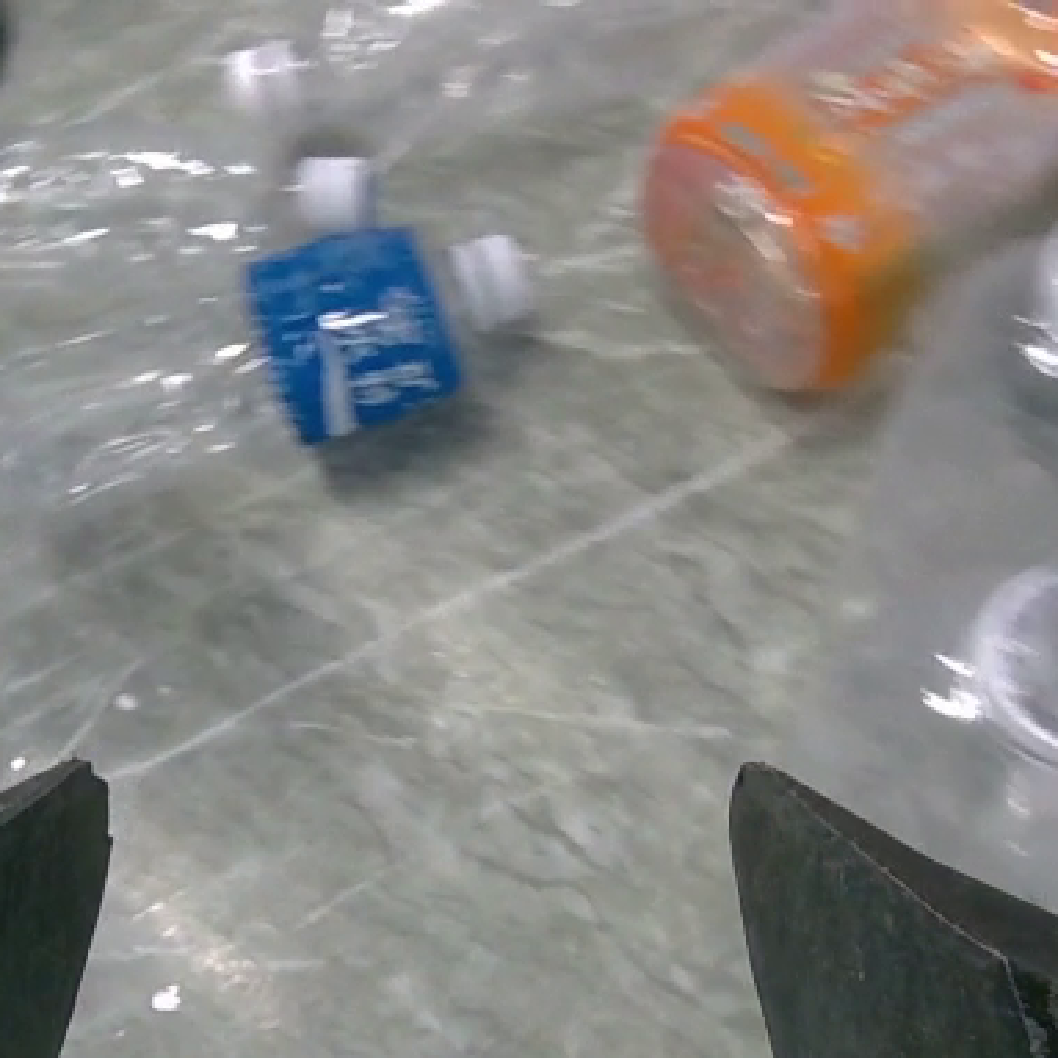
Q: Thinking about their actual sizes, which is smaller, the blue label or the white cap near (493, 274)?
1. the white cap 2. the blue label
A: 1
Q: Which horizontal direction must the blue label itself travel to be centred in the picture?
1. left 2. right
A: 2
